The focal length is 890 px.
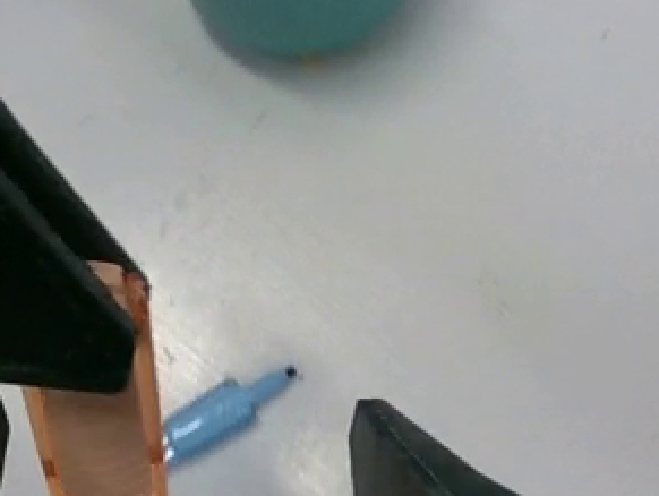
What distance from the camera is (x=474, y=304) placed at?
502 millimetres

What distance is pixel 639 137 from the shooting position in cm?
53.3

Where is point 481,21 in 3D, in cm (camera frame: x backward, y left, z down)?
(-56.3, -8.9, -13.6)

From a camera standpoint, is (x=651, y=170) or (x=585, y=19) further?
(x=585, y=19)

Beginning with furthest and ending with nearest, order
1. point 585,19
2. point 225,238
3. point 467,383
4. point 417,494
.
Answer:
point 585,19
point 225,238
point 467,383
point 417,494

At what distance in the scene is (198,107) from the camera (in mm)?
552

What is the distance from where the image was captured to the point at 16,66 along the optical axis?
56.9cm

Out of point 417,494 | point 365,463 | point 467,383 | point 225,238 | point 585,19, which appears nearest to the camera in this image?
point 417,494

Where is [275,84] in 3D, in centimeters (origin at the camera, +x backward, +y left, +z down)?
(-55.5, 3.5, -10.0)

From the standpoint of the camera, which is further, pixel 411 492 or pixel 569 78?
pixel 569 78

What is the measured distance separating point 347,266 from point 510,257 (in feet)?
0.294

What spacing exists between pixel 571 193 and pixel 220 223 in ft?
0.653

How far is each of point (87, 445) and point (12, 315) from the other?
0.114 feet

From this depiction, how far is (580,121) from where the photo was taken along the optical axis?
1.765ft

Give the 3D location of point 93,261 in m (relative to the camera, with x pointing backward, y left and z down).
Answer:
(-0.162, 0.044, 0.002)

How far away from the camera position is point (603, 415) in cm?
47.9

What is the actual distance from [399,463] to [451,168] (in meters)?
0.427

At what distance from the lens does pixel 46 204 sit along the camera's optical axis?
0.160m

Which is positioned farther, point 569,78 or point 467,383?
point 569,78

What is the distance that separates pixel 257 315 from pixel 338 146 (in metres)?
0.114

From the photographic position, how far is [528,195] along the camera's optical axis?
52.3 cm

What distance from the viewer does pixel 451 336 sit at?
49.6cm

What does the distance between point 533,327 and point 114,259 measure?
36.3 centimetres
